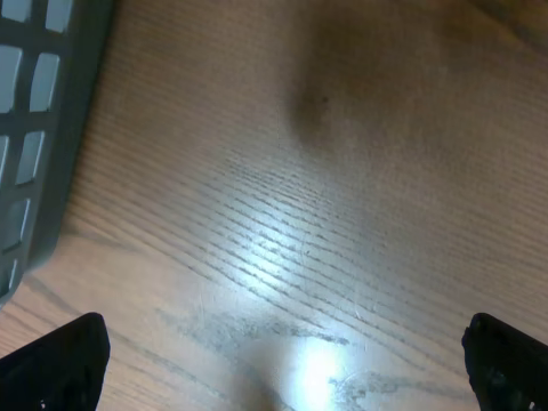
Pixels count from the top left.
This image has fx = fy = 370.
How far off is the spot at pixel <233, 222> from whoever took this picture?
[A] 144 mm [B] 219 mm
[B] 219 mm

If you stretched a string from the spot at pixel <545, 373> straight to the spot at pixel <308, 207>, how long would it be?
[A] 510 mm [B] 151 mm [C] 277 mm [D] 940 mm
[B] 151 mm

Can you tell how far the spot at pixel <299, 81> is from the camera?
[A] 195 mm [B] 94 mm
[A] 195 mm

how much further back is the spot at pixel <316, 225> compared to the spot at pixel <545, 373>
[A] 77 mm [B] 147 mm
[B] 147 mm

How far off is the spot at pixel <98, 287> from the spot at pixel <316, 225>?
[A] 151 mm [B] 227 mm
[A] 151 mm

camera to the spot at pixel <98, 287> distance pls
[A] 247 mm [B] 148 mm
[A] 247 mm

